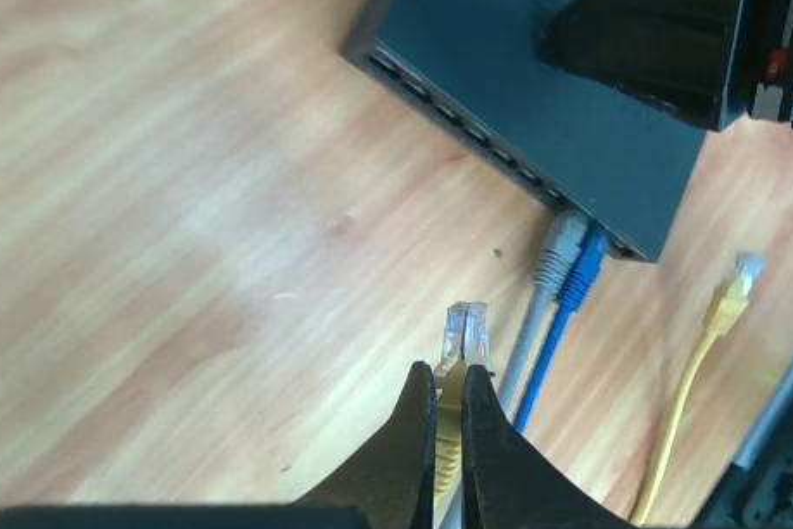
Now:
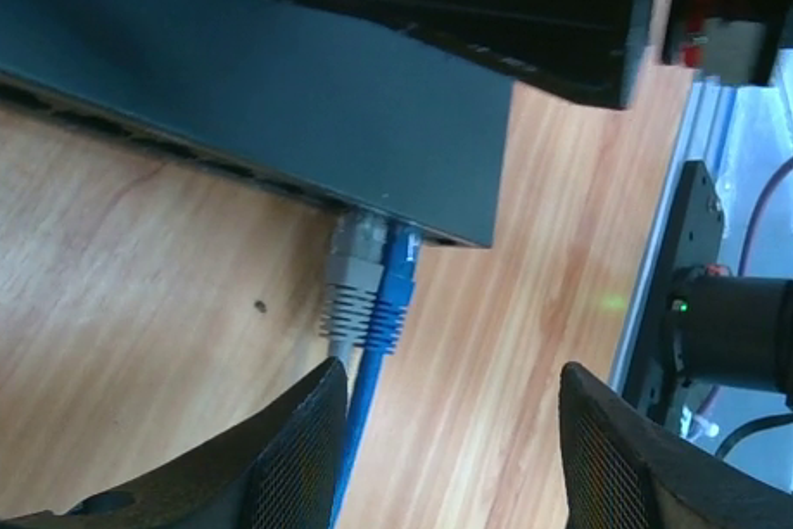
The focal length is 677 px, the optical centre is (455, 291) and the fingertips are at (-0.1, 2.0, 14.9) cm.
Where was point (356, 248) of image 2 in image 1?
[565, 230]
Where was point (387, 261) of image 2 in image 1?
[584, 247]
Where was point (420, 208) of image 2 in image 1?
[614, 212]
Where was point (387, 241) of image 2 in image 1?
[587, 234]
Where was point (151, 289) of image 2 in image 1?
[444, 219]
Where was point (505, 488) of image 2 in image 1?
[632, 471]
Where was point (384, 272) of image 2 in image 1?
[580, 253]
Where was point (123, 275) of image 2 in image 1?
[433, 206]
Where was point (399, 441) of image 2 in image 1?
[567, 382]
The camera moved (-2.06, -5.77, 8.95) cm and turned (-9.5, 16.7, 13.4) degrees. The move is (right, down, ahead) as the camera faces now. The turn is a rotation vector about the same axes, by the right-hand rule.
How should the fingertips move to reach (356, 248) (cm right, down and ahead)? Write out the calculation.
Same point in image 1: (565, 230)
Lens distortion: small
Corrected for the turn = (565, 230) rotated by (9.5, -16.7, -13.4) degrees = (337, 113)
Disparity in y = 113 - 248 = -135 px
Pixels from centre = 113 - 291 = -178 px
Depth = (focal length * move down - pixels from centre * move ahead) / disparity = (677 * (-5.77) - (-178) * 8.95) / (-135) = (-3906.29 - (-1593.1)) / (-135) = -2313.19 / (-135) = 17.1 cm
Right of the camera = (x - centre x) * depth / focal length = (356 - 455) * 17.1 / 677 = -2.5 cm
Down from the camera = (y - centre y) * depth / focal length = (248 - 291) * 17.1 / 677 = -1.1 cm
From the fingertips = (right, down, depth) - fingertips = (-2.5, -1.1, 17.1) - (-0.1, 2.0, 14.9) = (-2.4, -3.1, 2.2) cm
Would the fingertips close on that exact spot? no
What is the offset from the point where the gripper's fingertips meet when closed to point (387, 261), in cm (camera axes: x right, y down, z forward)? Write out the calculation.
Same point in image 1: (584, 247)
Lens distortion: small
Corrected for the turn = (584, 247) rotated by (9.5, -16.7, -13.4) degrees = (360, 127)
Disparity in y = 127 - 261 = -134 px
Pixels from centre = 127 - 291 = -164 px
Depth = (focal length * move down - pixels from centre * move ahead) / disparity = (677 * (-5.77) - (-164) * 8.95) / (-134) = (-3906.29 - (-1467.8)) / (-134) = -2438.49 / (-134) = 18.2 cm
Right of the camera = (x - centre x) * depth / focal length = (387 - 455) * 18.2 / 677 = -1.8 cm
Down from the camera = (y - centre y) * depth / focal length = (261 - 291) * 18.2 / 677 = -0.8 cm
From the fingertips = (right, down, depth) - fingertips = (-1.8, -0.8, 18.2) - (-0.1, 2.0, 14.9) = (-1.7, -2.8, 3.3) cm
Would the fingertips close on that exact spot? no
